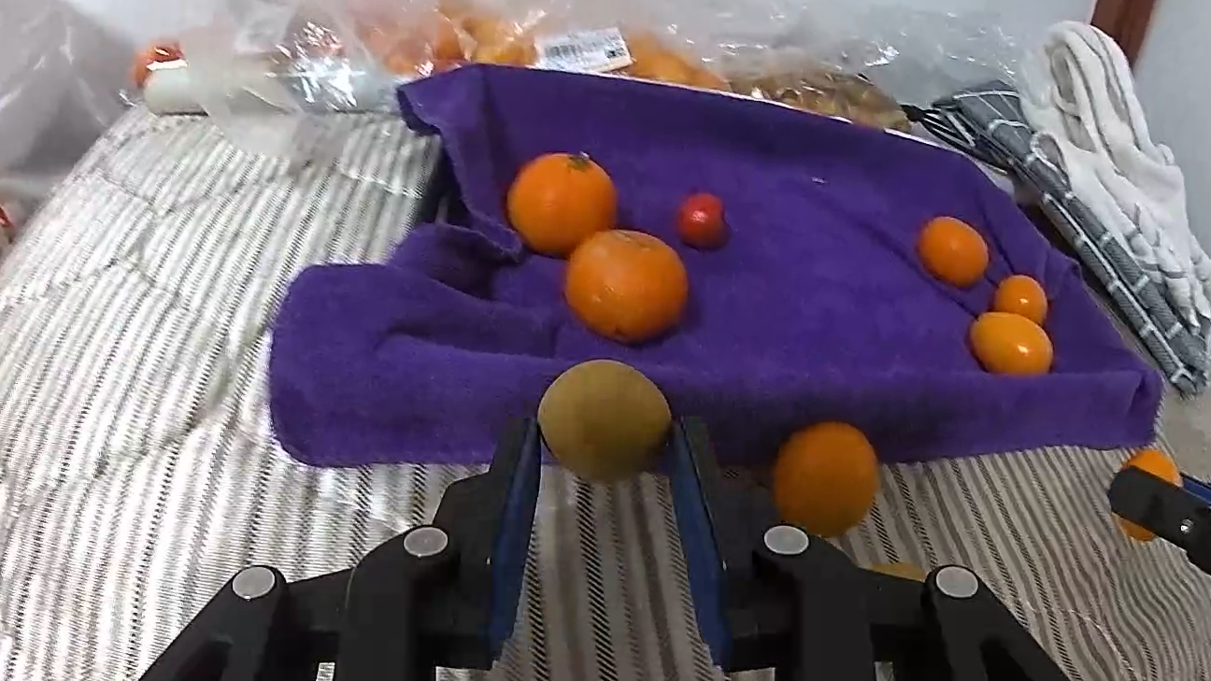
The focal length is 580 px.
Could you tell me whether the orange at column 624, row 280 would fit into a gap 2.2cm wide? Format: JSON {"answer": false}
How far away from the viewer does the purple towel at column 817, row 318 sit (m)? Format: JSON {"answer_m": 0.226}
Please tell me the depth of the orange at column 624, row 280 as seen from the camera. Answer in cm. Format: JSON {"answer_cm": 18.2}
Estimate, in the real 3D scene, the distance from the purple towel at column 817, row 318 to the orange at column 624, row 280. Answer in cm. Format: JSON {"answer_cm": 9.4}
